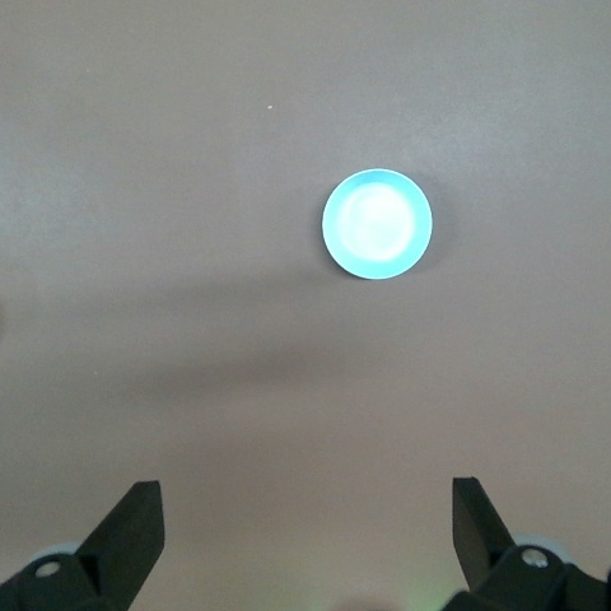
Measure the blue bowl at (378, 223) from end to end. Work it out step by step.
Actual size ≈ 12.5 cm
Endpoints: (377, 169), (377, 279)
Size in pixels = 279 − 169 = 110 px
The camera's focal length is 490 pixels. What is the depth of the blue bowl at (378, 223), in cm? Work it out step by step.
Depth = focal length × actual size / size in pixels = 490 × 12.5 / 110 = 55.7 cm
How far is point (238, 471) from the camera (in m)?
0.645
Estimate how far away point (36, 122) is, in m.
0.569
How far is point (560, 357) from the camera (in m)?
0.611
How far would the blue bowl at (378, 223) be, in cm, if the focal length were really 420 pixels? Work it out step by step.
Depth = focal length × actual size / size in pixels = 420 × 12.5 / 110 = 47.7 cm
